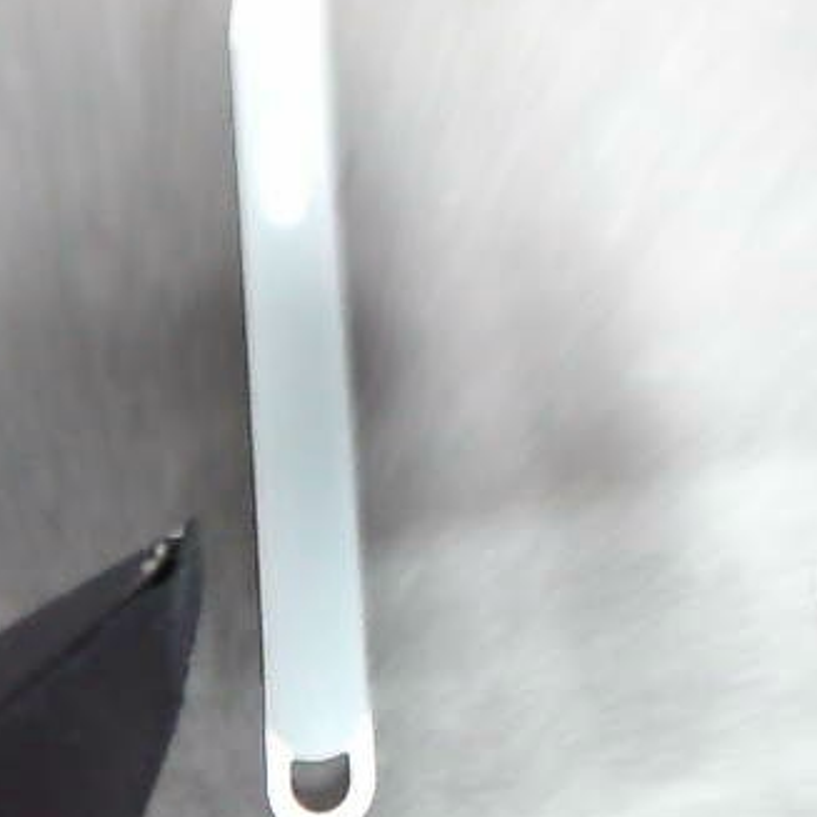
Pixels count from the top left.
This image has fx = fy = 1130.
### What is the depth gap between the gripper fingertips and the brush handle seen at 303,433, along the approach direction only?
1) 94 mm
2) 149 mm
1) 94 mm

### Identify whether the brush handle seen at 303,433 is left or right of the gripper in the image.
1) right
2) left
2) left

